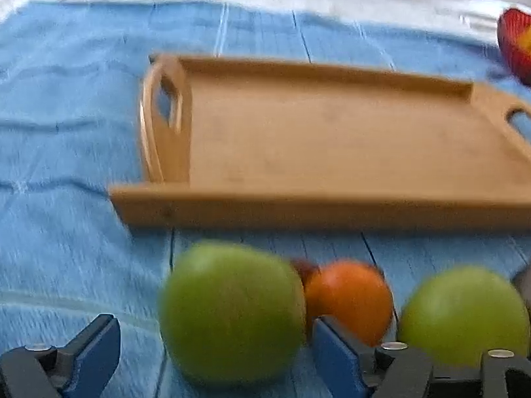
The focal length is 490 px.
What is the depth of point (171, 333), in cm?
16.9
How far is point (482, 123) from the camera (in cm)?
42.5
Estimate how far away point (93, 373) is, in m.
0.106
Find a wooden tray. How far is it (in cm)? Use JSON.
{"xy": [282, 145], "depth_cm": 34.9}
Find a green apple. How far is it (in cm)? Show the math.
Location: (231, 307)
Edge pixels: (158, 313), (304, 313)
Size in the image = 304 - 158 = 146 px
True size ≈ 5.3 cm
Distance = focal length × true size / size in the image = 490 × 5.3 / 146 = 17.8 cm
